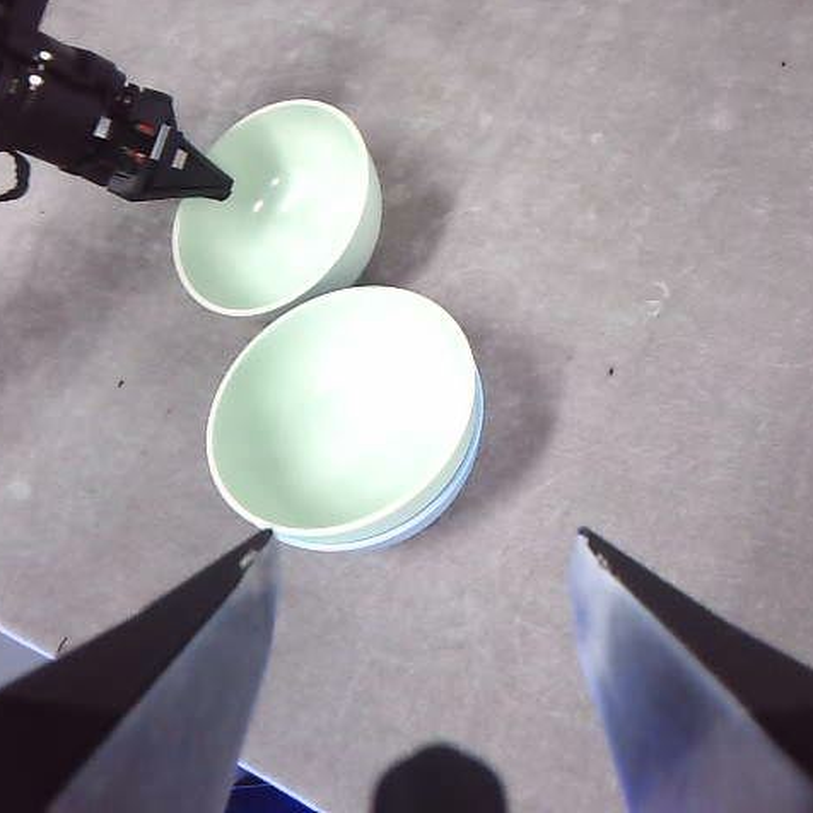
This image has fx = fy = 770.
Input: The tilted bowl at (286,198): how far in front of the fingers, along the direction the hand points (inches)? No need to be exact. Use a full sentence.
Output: Projected onto the approach axis, the distance from the fingertips to the tilted bowl comes to 16 inches.
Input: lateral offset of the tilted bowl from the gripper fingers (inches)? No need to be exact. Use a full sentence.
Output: With respect to the gripper tips, the lateral displacement of the tilted bowl is 4 inches left.
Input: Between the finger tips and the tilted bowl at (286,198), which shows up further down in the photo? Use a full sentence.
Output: In the photo, the finger tips appear further down.
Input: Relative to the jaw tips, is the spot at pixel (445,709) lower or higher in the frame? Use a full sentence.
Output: The spot at pixel (445,709) is lower in the frame.
